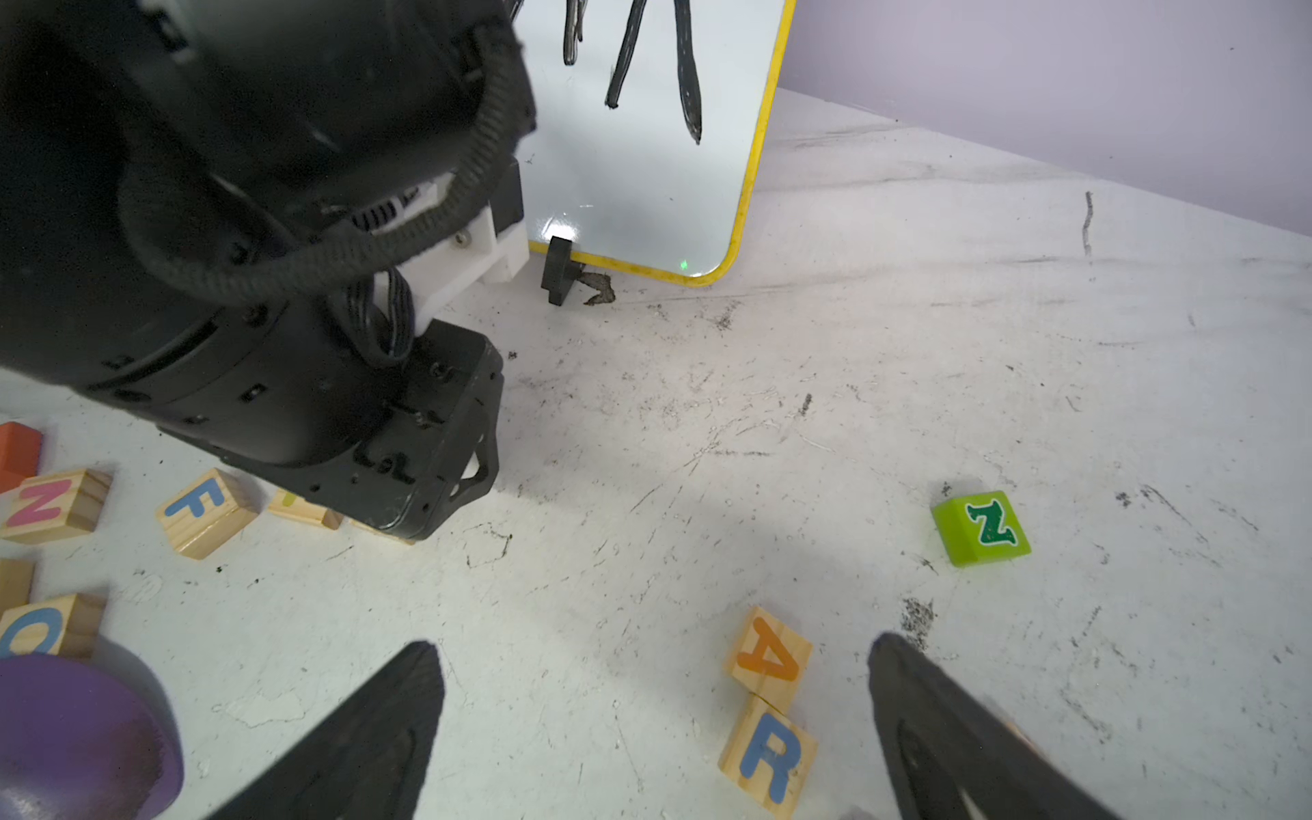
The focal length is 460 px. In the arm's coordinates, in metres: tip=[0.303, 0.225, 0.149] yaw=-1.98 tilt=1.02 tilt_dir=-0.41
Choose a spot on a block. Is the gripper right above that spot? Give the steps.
Block: at (771, 657)
Spot straight below the gripper: (649, 687)
Gap right in the picture ~ 0.053 m
Gap up in the picture ~ 0.011 m
Picture right, in the arm's axes = (cos(yaw), sin(yaw)) = (cos(-1.98), sin(-1.98)) = (-0.398, -0.917)
Picture up, in the arm's axes = (-sin(yaw), cos(yaw)) = (0.917, -0.398)
Move = gap right * picture right + gap up * picture up = 0.053 * (-0.398, -0.917) + 0.011 * (0.917, -0.398) = (-0.011, -0.053) m
Goal = tip + move = (0.303, 0.225) + (-0.011, -0.053) = (0.292, 0.172) m
Length of the move = sqrt((-0.011)**2 + (-0.053)**2) = 0.054 m
Lined up (within 0.02 m)? 0.054 >= 0.02, so no
